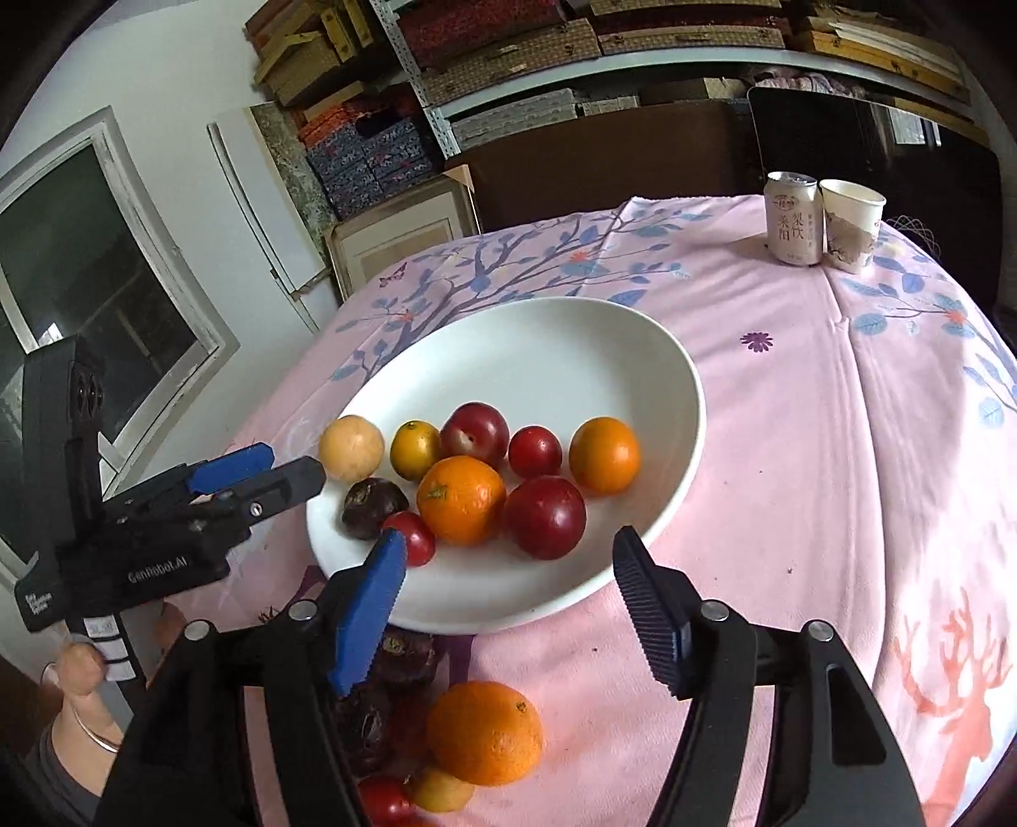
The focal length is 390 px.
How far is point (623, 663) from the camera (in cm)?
14.2
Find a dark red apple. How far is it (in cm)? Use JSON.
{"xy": [475, 432], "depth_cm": 21.3}
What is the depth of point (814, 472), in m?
0.163
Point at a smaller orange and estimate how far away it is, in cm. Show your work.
Pixel: (605, 460)
Opposite edges: (604, 416), (604, 495)
Size in the image = 495 − 416 = 79 px
Physical size ≈ 3.8 cm
Depth = focal length × physical size ÷ size in the image = 390 × 3.8 ÷ 79 = 18.8 cm
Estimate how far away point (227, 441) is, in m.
1.058
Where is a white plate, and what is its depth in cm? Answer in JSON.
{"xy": [556, 363], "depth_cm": 28.2}
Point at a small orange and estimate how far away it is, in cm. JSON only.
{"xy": [485, 733], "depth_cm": 10.7}
